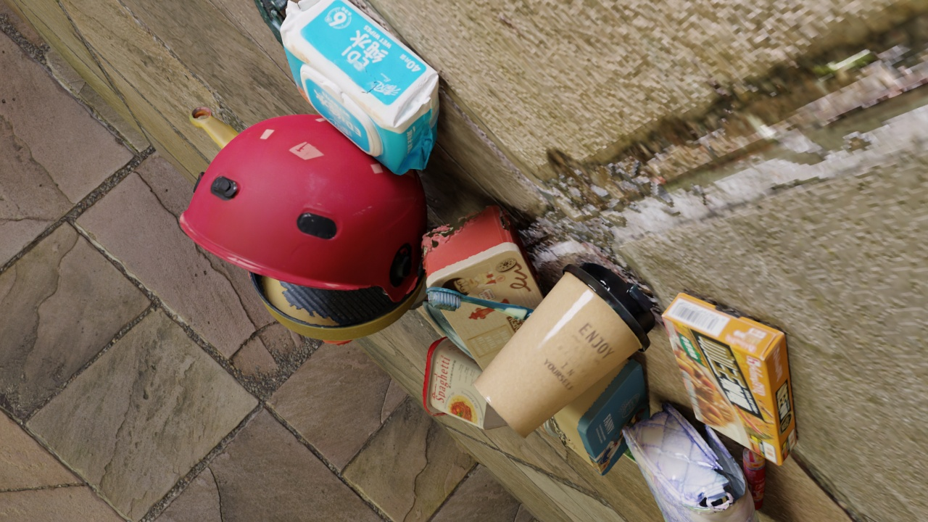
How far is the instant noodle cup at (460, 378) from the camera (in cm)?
91.6
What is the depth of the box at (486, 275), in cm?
61.8
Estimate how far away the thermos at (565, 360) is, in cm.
53.7
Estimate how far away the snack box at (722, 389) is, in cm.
48.3
